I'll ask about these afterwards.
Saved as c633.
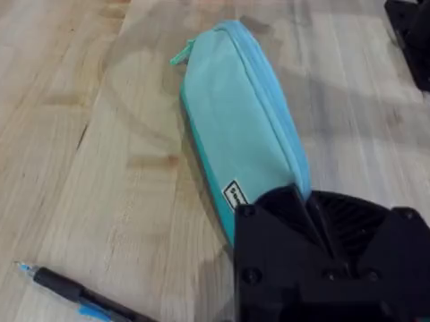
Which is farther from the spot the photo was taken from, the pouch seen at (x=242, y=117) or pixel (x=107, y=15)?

Pixel (x=107, y=15), I'd say.

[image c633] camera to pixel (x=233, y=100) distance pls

0.233 m or so.

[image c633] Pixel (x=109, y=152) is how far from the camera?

The depth is 0.303 m.

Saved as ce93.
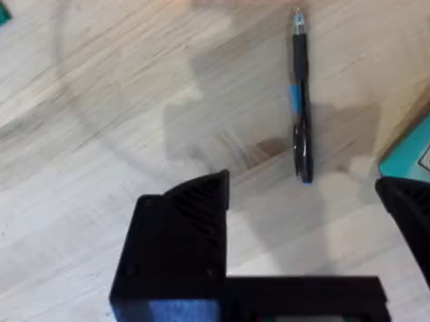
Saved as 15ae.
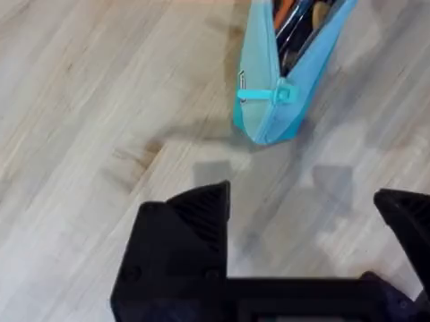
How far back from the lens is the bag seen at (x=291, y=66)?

Its depth is about 0.307 m.

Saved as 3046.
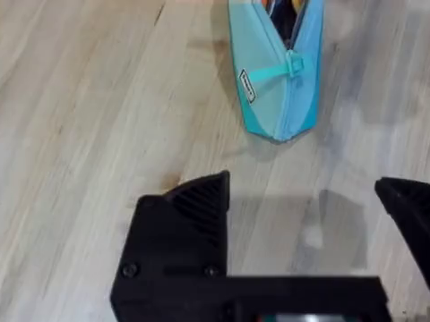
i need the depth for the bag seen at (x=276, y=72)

The depth is 0.279 m.

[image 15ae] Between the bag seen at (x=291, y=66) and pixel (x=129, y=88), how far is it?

I'd say 0.198 m.

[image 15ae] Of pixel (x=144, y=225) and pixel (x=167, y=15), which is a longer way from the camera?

That would be pixel (x=167, y=15).

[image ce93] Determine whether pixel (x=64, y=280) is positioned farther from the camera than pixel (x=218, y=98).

Yep.

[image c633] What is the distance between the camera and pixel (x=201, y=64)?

Close to 0.270 m.

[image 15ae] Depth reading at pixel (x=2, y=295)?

0.412 m.

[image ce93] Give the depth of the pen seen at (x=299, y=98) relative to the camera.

Looks like 0.269 m.

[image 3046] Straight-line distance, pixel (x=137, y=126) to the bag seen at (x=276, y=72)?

roughly 0.174 m

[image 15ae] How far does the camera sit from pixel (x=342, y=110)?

0.388 m, roughly.

